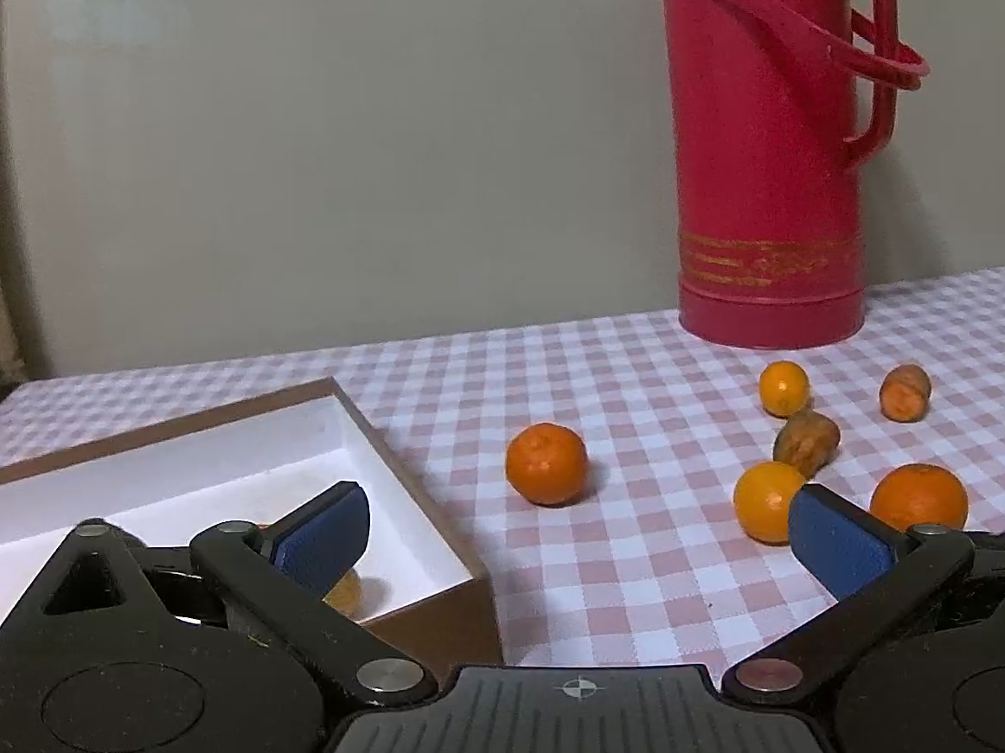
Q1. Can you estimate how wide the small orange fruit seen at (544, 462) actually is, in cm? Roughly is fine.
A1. Just about 4 centimetres.

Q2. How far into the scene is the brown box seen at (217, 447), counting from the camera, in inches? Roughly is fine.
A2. It's roughly 13 inches from the lens.

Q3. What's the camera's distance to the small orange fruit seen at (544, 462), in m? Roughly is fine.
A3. That's 0.29 metres.

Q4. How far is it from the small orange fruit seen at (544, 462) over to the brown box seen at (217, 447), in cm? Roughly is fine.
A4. My estimate is 19 centimetres.

